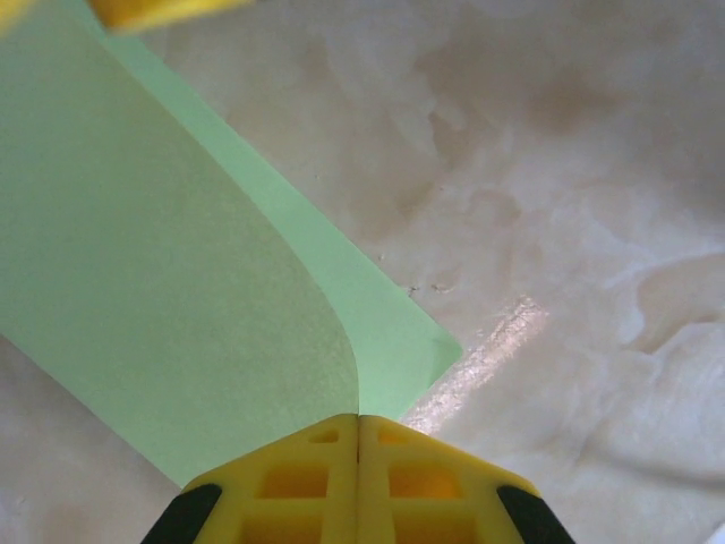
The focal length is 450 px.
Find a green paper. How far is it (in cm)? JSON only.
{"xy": [202, 308], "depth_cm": 14.0}
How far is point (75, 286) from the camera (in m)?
0.139
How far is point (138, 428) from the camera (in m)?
0.145
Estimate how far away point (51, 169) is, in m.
0.135
